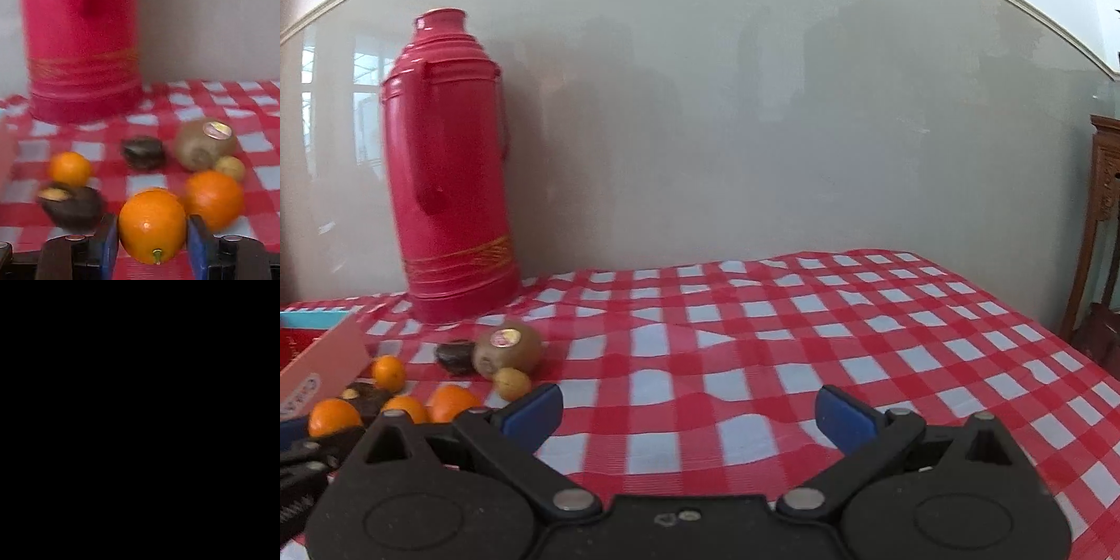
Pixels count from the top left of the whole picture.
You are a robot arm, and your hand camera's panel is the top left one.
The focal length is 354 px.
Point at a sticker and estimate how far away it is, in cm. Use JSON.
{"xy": [219, 130], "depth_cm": 28.9}
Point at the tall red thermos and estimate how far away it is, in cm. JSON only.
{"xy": [79, 0], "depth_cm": 33.0}
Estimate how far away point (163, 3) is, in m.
0.496
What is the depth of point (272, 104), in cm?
43.9
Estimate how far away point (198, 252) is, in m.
0.110
